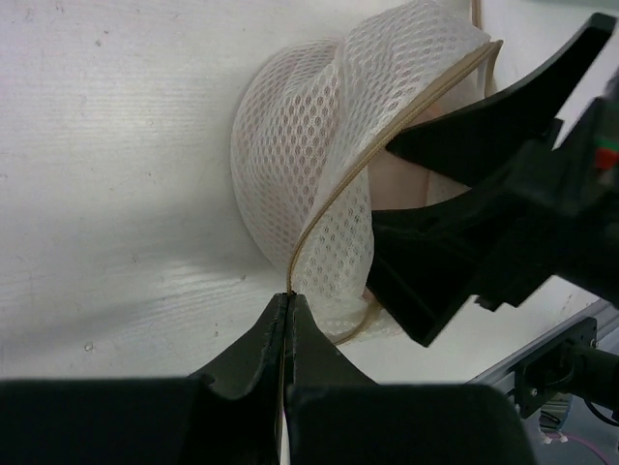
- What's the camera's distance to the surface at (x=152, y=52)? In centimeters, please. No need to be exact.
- 18cm
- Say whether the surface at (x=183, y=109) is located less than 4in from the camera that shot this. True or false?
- False
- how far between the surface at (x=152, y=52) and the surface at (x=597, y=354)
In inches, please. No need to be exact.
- 21in
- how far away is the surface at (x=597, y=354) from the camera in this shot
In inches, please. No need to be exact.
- 18in
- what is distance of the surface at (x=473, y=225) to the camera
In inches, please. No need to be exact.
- 5in
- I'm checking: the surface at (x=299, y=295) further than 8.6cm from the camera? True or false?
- True
